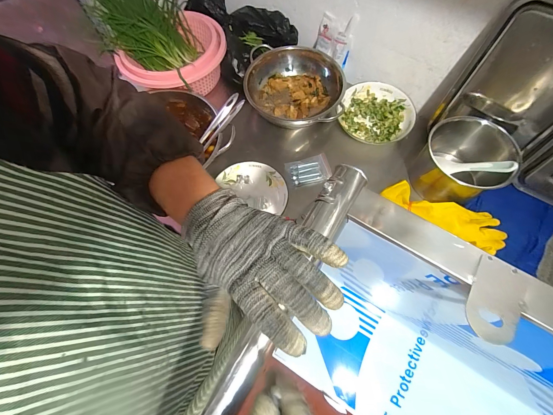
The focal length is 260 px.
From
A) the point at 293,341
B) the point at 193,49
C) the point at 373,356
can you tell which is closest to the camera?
the point at 293,341

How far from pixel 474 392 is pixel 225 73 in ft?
2.920

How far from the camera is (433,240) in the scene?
0.234m

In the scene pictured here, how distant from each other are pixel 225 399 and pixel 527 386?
542 mm

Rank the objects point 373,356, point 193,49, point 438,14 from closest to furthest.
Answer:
point 373,356
point 438,14
point 193,49

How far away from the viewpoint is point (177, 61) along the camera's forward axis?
28.17 inches

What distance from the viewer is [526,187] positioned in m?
0.597

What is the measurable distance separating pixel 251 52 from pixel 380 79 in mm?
368

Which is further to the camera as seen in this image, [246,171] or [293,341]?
[246,171]

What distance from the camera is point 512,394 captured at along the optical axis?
0.427 m

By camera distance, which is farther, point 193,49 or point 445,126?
point 193,49

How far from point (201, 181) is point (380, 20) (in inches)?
25.05

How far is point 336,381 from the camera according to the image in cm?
44.2

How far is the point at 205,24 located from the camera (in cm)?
71.4

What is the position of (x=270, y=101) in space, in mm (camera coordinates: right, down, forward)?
(-18, -299, 724)

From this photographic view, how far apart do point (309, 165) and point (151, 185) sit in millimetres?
430

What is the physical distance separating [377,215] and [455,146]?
518 millimetres

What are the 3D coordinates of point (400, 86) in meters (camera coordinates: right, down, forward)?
(0.339, -0.329, 0.696)

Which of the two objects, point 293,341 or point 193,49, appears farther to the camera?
point 193,49

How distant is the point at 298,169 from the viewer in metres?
0.641

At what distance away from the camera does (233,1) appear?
84.4cm

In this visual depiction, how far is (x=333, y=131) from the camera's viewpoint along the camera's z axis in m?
0.718

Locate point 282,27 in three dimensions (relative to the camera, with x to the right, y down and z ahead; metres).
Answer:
(0.017, -0.505, 0.717)
